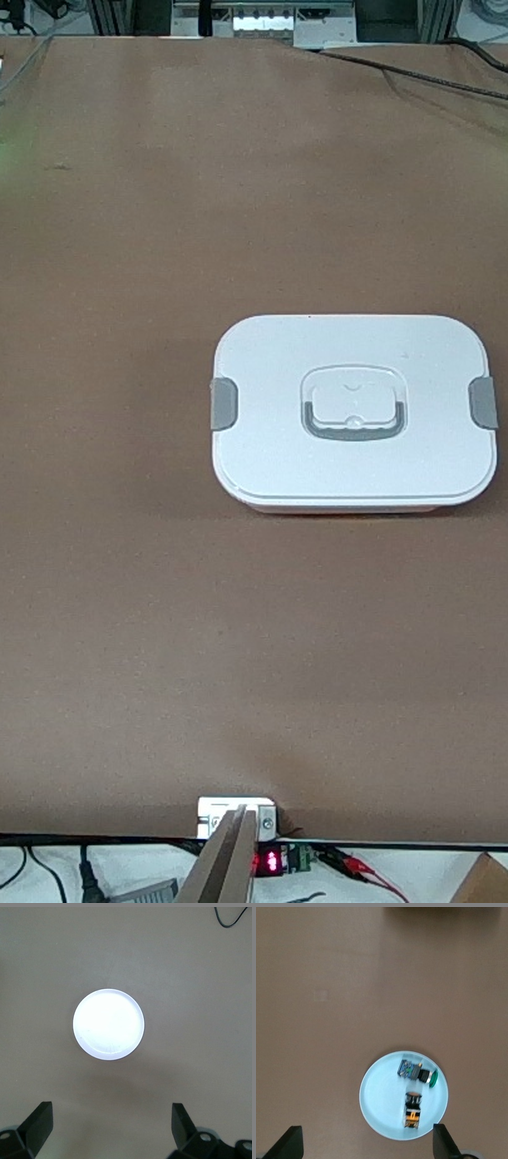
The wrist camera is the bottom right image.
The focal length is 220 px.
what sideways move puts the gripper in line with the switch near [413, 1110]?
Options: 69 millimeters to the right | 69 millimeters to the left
69 millimeters to the right
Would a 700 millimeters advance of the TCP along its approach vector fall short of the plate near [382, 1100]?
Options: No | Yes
No
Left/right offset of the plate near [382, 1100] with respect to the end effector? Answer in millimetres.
7 millimeters to the right
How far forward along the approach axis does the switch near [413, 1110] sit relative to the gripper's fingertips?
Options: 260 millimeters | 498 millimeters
260 millimeters
